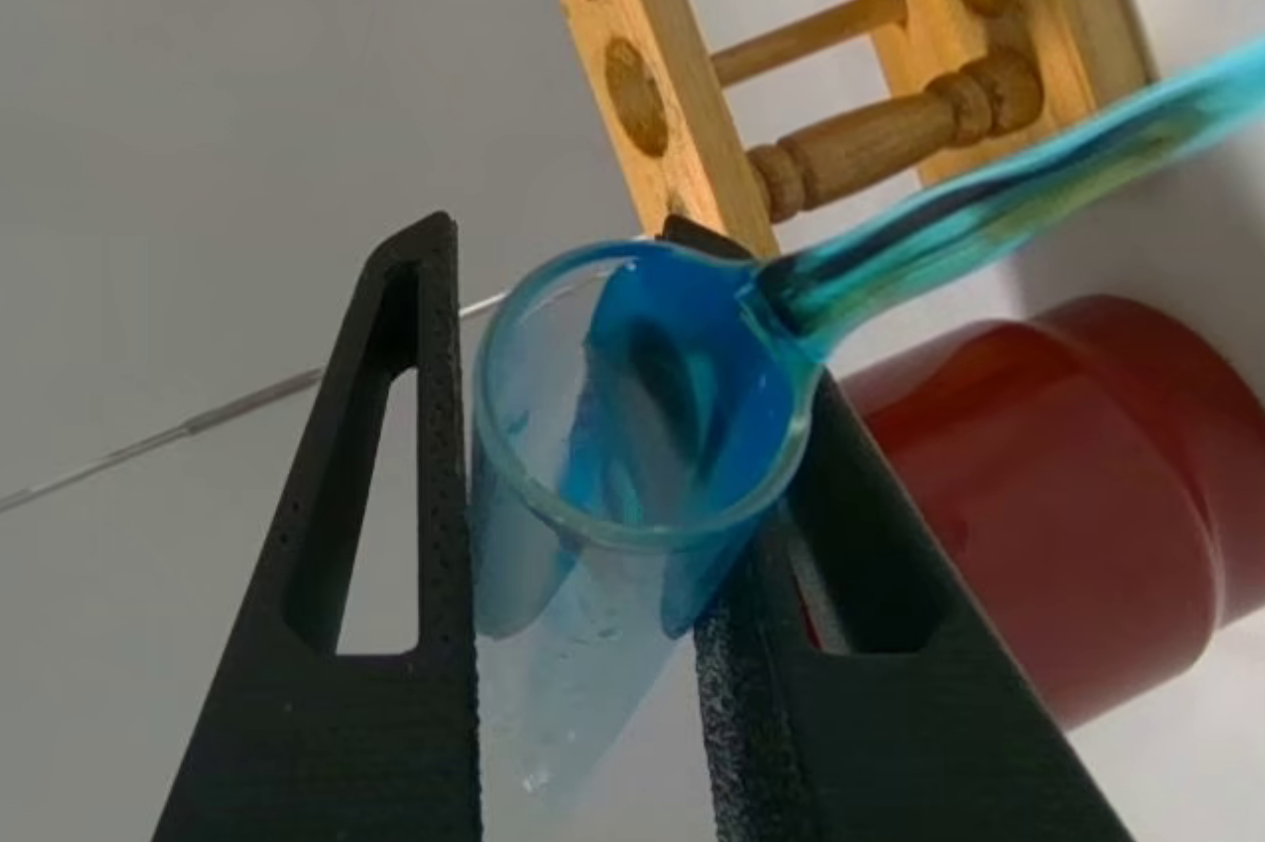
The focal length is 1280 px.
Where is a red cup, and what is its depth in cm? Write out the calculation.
Pixel: (1067, 426)
Edge pixels: (1003, 321), (1207, 640)
Span in pixels = sqrt((1207 - 1003)**2 + (640 - 321)**2) = 379 px
True span ~ 6.8 cm
Depth = focal length * true span / span in pixels = 1280 * 6.8 / 379 = 23.0 cm
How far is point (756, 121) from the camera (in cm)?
39.0
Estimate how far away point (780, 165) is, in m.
0.23
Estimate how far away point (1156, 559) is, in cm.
22.3
